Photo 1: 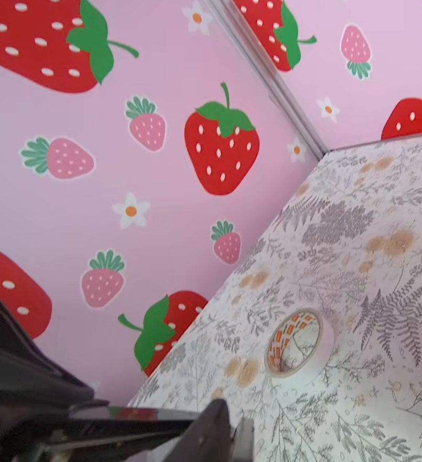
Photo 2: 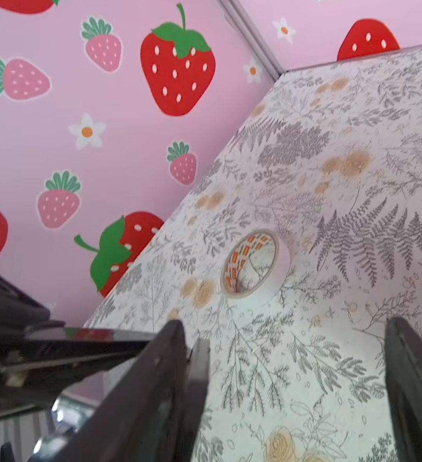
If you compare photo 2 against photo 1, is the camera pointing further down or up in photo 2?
down
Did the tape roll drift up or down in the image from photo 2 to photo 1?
down
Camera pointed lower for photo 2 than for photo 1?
yes
